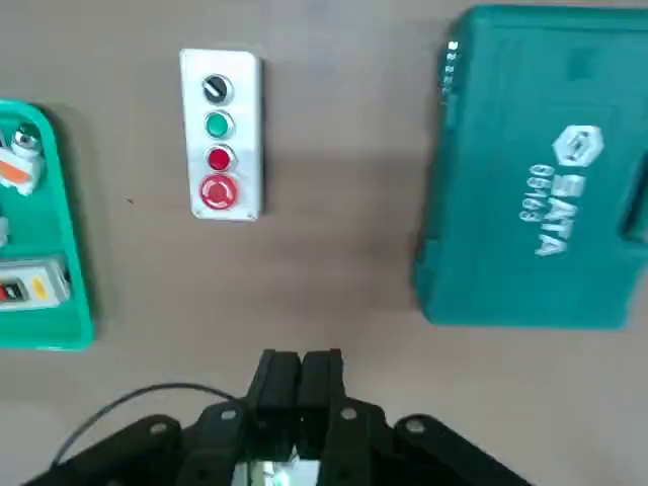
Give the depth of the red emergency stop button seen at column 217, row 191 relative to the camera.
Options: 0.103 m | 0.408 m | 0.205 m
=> 0.408 m
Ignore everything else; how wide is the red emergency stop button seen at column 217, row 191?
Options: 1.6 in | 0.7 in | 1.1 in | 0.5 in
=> 1.6 in
